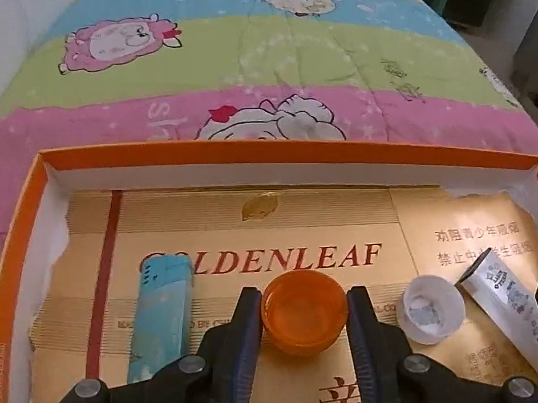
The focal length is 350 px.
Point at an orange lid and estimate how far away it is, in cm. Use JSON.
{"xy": [304, 306], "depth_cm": 12.6}
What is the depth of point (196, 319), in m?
0.134
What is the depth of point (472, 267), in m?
0.161
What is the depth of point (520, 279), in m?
0.173
